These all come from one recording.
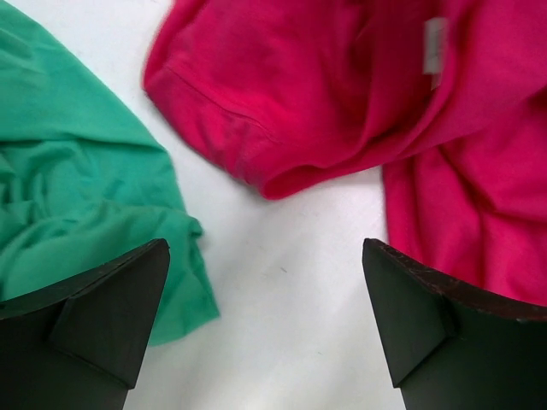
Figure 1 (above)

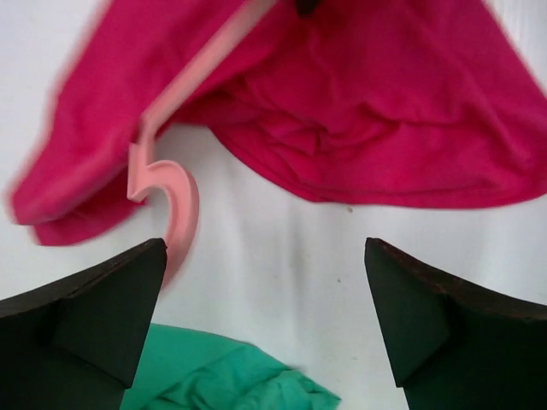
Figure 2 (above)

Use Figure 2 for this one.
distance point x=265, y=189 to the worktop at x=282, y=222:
36 millimetres
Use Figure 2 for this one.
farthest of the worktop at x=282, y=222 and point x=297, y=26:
The worktop at x=282, y=222
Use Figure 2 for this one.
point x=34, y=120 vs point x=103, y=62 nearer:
Point x=103, y=62
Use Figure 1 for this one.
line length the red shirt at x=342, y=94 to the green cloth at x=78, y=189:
192 millimetres
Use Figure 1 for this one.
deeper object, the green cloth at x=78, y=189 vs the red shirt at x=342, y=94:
The green cloth
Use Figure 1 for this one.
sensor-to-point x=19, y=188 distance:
226 millimetres
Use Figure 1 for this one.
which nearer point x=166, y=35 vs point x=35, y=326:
Point x=35, y=326
